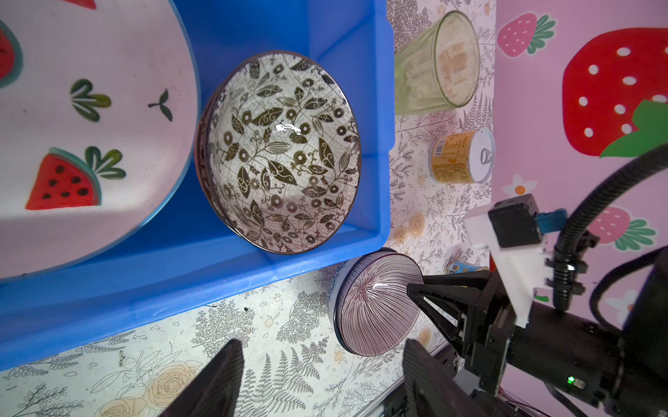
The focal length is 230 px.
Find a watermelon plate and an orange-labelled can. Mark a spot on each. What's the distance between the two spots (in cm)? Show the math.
Watermelon plate: pixel (90, 126), depth: about 14.3 cm
Orange-labelled can: pixel (459, 156), depth: about 33.5 cm
Gap across the image: about 33.8 cm
Depth gap = 33.5 - 14.3 = 19.2 cm
Straight-line distance = sqrt(gap across the image^2 + depth gap^2) = sqrt(33.8^2 + 19.2^2) = 38.9 cm
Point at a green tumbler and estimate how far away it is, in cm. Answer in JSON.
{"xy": [433, 61], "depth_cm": 22.2}
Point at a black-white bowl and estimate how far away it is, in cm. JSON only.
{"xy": [282, 151], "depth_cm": 19.9}
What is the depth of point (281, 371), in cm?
28.1
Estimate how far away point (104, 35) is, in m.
0.141
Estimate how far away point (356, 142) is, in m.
0.187
